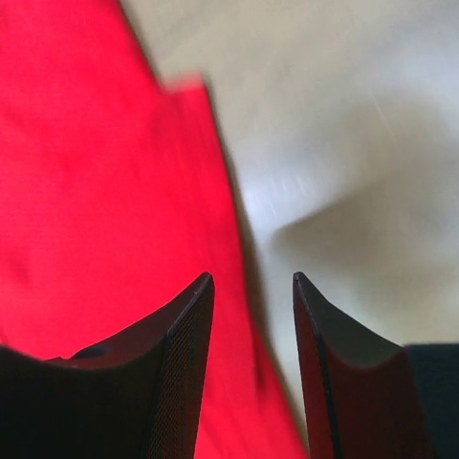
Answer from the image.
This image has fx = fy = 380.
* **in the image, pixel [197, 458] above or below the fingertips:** below
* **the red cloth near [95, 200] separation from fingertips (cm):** 10.7
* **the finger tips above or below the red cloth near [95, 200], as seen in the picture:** below
